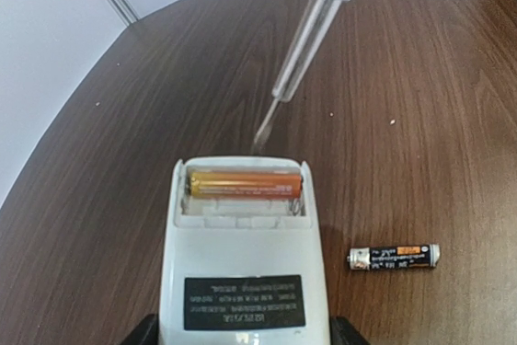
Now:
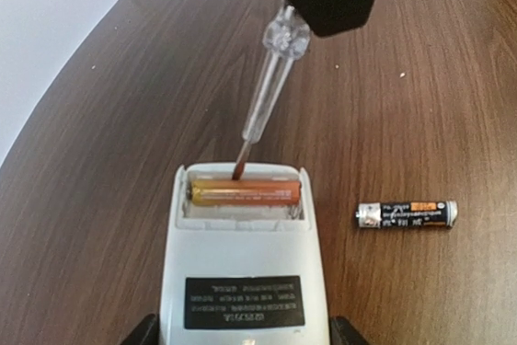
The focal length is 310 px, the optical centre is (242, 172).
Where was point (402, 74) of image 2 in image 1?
[392, 122]
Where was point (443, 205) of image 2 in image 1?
[427, 249]
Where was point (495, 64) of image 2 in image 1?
[480, 107]
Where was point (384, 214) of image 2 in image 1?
[372, 258]
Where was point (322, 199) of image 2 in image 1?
hidden
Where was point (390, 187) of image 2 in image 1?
[379, 232]
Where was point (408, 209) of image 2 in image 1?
[395, 253]
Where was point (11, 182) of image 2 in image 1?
[17, 214]
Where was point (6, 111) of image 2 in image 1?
[12, 143]
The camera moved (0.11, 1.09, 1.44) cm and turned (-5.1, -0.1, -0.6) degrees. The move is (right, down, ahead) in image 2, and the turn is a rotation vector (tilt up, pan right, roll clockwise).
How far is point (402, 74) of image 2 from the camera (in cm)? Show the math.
Match in image 1: (392, 122)
Lens distortion: too large to triangulate
Depth ≈ 15.7 cm
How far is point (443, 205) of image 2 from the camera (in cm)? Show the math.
Match in image 1: (427, 249)
Lens distortion: too large to triangulate
Depth ≈ 10.5 cm
